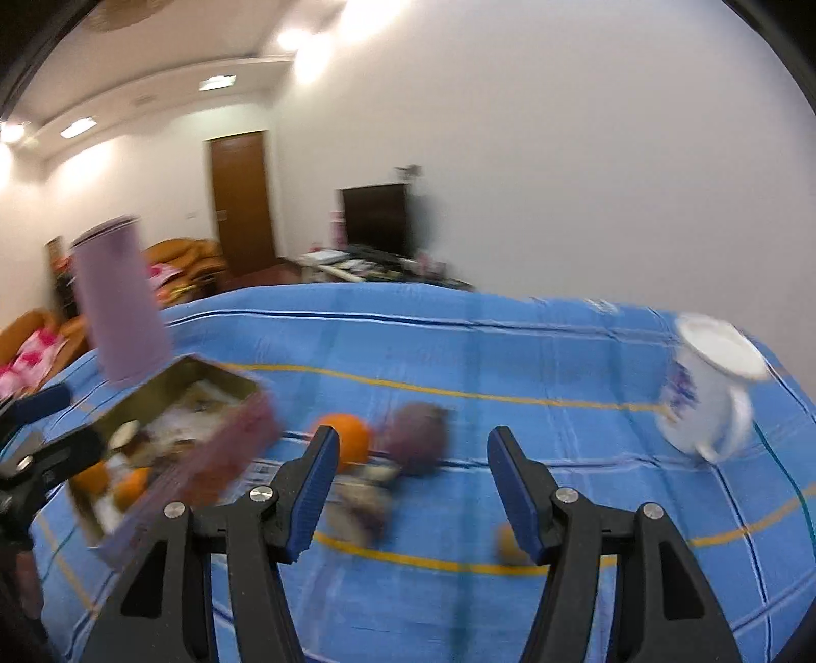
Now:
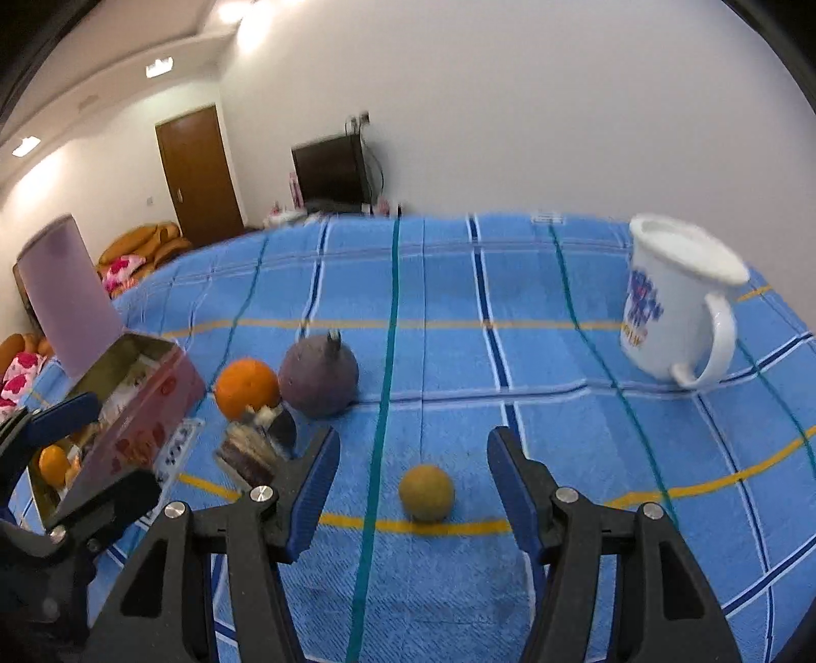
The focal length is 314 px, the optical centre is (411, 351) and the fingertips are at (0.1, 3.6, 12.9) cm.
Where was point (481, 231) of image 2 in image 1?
[548, 315]
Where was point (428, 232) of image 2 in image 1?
[500, 310]
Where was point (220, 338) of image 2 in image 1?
[291, 381]
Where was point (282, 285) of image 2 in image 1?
[360, 341]
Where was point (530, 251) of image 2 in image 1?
[589, 337]
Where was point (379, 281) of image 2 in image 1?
[456, 351]
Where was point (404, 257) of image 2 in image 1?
[480, 331]
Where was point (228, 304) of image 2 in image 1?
[300, 349]
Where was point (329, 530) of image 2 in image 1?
[429, 573]
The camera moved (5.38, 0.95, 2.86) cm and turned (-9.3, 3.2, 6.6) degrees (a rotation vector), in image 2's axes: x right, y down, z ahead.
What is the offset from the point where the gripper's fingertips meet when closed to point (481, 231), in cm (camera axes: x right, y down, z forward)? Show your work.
In image 1: (548, 315)
Lens distortion: too large to triangulate
Estimated depth ≈ 27.2 cm
Right of the camera ≈ 6.5 cm
Down from the camera ≈ -11.2 cm
Offset = (right, down, depth) - fingertips = (6.5, -11.2, 27.2) - (0.1, 3.6, 12.9) = (6.4, -14.8, 14.3) cm
Would closing now pinch that exact spot? no
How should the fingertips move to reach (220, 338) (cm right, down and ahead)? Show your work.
In image 1: (291, 381)
Lens distortion: too large to triangulate
Estimated depth ≈ 26.3 cm
Right of the camera ≈ -18.5 cm
Down from the camera ≈ -1.2 cm
Offset = (right, down, depth) - fingertips = (-18.5, -1.2, 26.3) - (0.1, 3.6, 12.9) = (-18.6, -4.8, 13.4) cm
Would closing now pinch that exact spot? no
